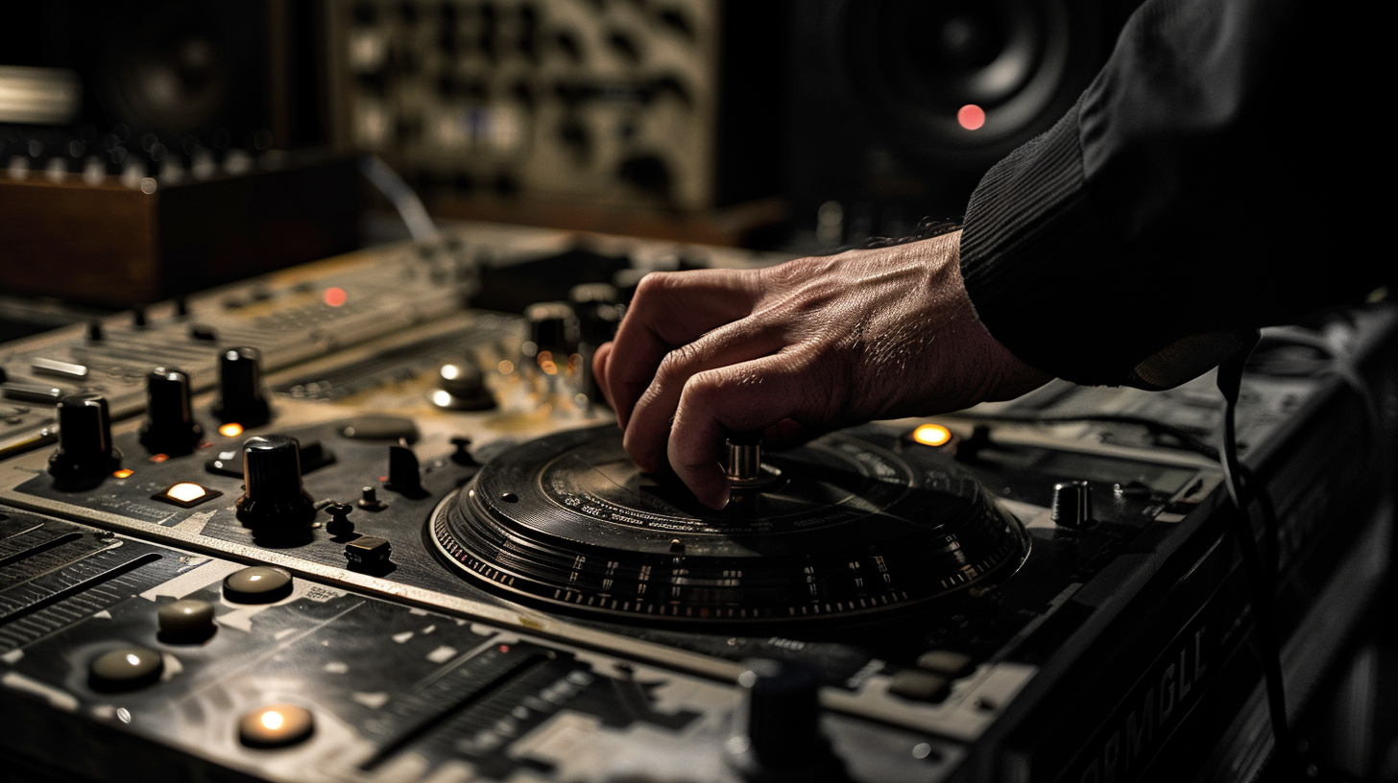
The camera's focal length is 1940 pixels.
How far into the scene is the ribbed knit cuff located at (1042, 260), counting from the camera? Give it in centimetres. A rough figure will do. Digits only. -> 74
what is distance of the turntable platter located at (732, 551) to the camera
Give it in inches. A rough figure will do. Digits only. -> 28
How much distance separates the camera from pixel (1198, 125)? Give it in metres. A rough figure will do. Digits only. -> 0.69
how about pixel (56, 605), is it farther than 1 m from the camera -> no
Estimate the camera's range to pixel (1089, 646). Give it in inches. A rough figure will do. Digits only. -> 27
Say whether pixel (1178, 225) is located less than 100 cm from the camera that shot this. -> yes
